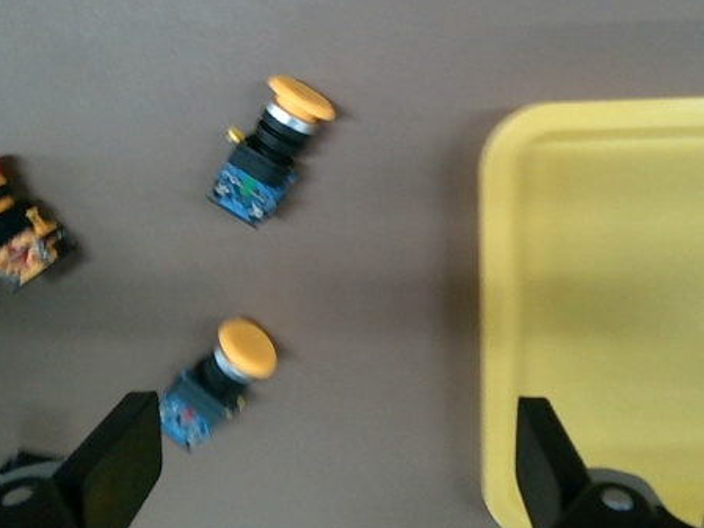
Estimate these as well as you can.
Measured from the camera, the yellow tray is 14 inches away.
